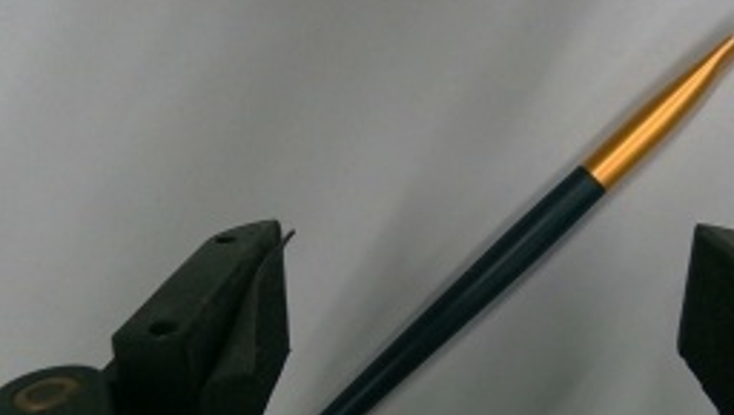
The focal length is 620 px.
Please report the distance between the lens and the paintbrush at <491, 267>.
Somewhere near 11.9 centimetres.

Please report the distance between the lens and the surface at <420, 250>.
Somewhere near 12.5 centimetres.

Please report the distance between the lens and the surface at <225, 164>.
Somewhere near 13.2 centimetres.

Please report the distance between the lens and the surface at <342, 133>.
Somewhere near 12.7 centimetres.

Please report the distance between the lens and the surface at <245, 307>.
Somewhere near 8.5 centimetres.

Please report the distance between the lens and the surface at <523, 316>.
Somewhere near 12.2 centimetres.

